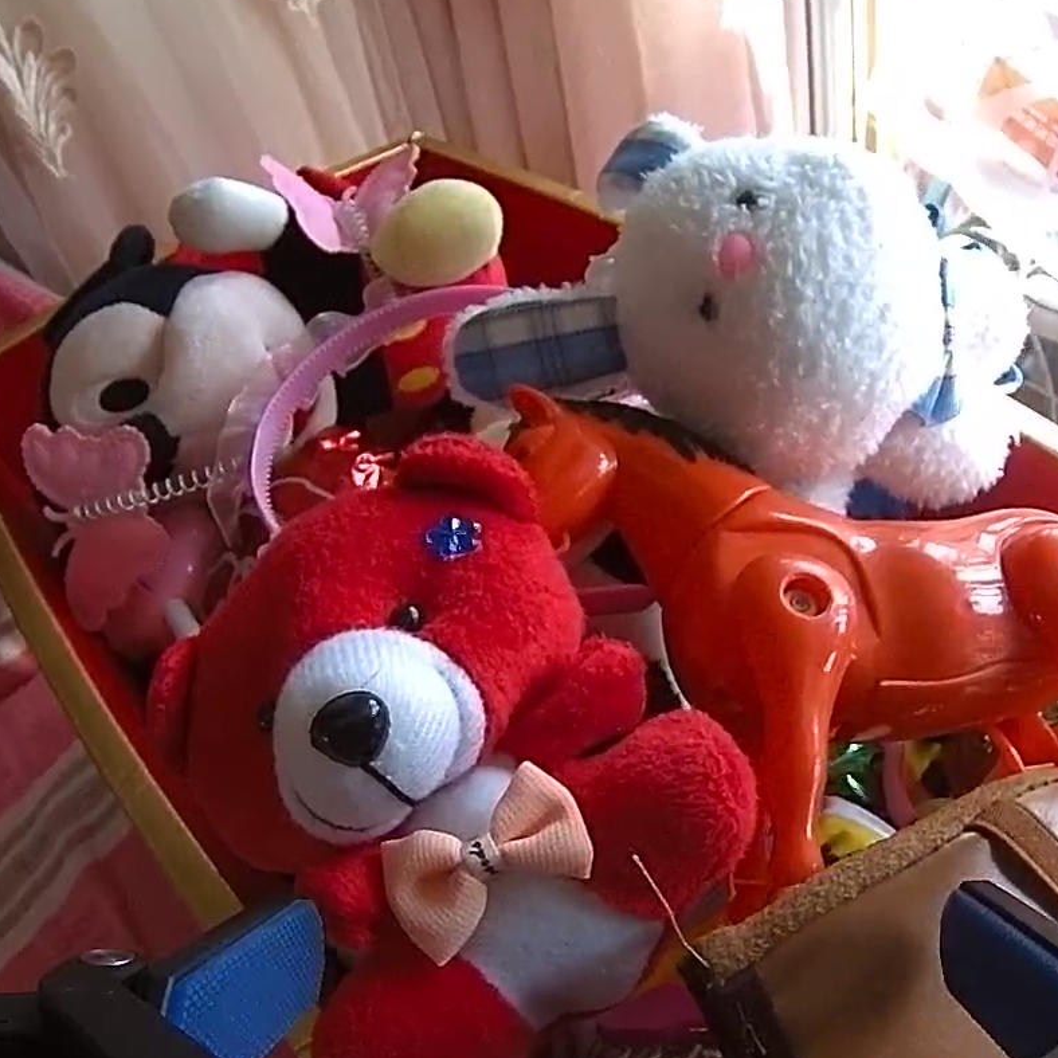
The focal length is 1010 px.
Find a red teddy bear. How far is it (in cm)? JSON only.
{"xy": [449, 713], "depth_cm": 15.2}
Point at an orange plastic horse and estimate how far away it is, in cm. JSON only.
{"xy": [878, 606], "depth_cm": 19.4}
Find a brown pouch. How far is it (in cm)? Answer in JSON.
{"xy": [878, 982], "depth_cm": 15.0}
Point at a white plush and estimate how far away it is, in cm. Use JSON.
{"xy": [798, 310], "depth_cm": 20.2}
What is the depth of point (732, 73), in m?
0.583
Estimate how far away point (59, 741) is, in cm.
52.2
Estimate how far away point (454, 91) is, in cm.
62.8
